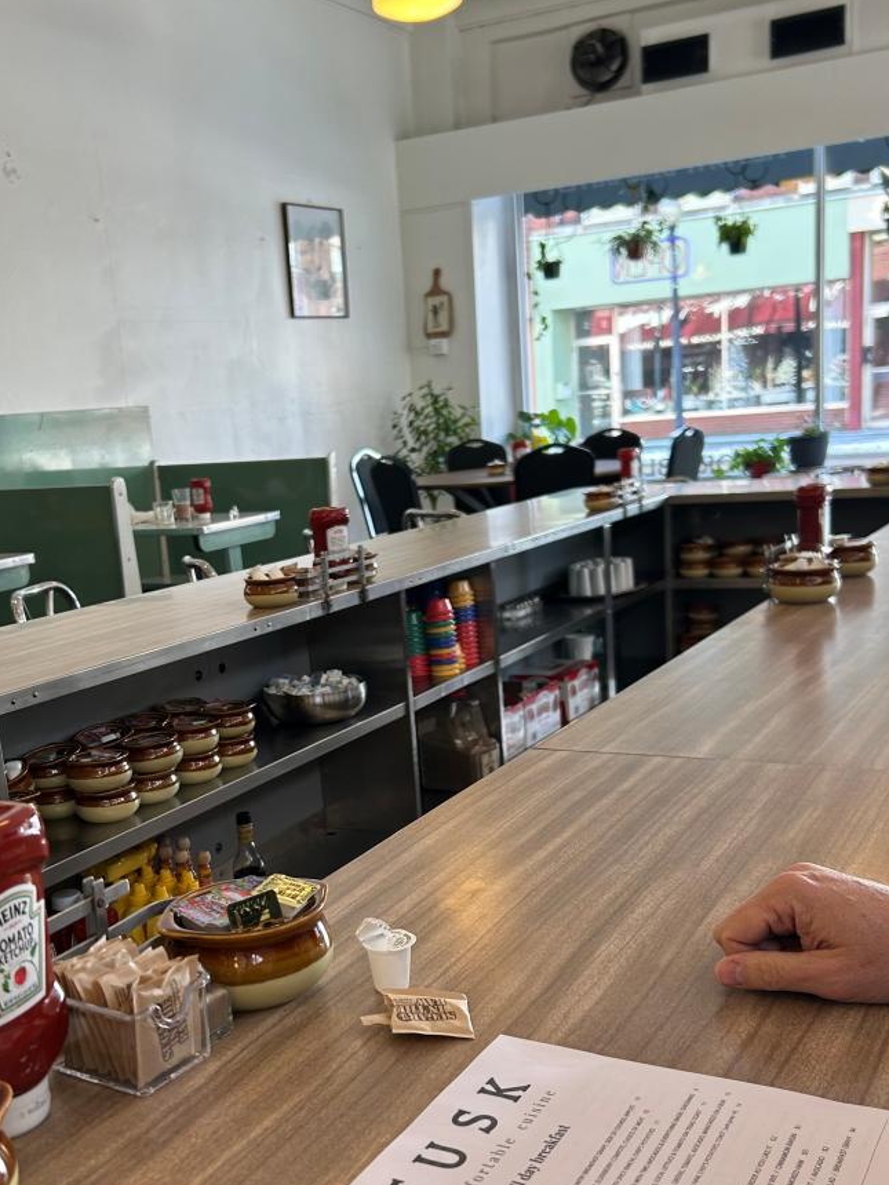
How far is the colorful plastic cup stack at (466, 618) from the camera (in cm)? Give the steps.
Endpoints: (457, 578), (476, 667)
Actual size ≈ 27.2 cm
Size in the image = √((476 − 457)² + (667 − 578)²) = 91 px
Focal length ≈ 1290 px
Distance = focal length × actual size / size in the image = 1290 × 27.2 / 91 = 385.6 cm
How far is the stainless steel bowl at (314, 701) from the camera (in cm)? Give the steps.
Endpoints: (263, 706), (367, 689)
Actual size ≈ 26.4 cm
Size in the image = √((367 − 263)² + (706 − 689)²) = 105 px
Distance = focal length × actual size / size in the image = 1290 × 26.4 / 105 = 324.3 cm
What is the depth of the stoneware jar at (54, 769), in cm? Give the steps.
Endpoints: (25, 758), (70, 758)
Actual size ≈ 9.0 cm
Size in the image = 70 − 25 = 45 px
Distance = focal length × actual size / size in the image = 1290 × 9.0 / 45 = 258.0 cm
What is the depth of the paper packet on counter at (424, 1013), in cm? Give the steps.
Endpoints: (360, 1020), (473, 1028)
Actual size ≈ 9.2 cm
Size in the image = √((473 − 360)² + (1028 − 1020)²) = 113 px
Distance = focal length × actual size / size in the image = 1290 × 9.2 / 113 = 105.0 cm
